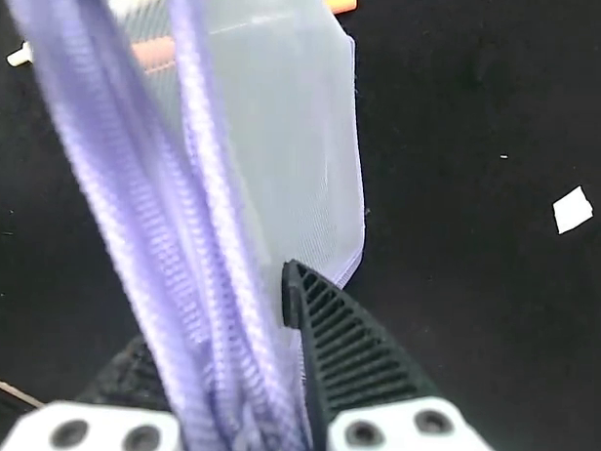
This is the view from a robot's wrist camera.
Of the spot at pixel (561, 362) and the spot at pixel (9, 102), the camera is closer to the spot at pixel (9, 102).
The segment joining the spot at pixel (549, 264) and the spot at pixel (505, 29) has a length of 144 mm.
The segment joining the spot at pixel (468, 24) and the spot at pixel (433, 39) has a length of 22 mm.
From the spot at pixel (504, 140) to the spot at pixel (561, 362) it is 148 mm.
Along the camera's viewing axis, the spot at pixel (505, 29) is 259 mm out.
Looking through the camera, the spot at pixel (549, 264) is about 281 mm away.
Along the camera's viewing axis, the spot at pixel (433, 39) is 256 mm out.
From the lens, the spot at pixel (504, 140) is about 268 mm away.
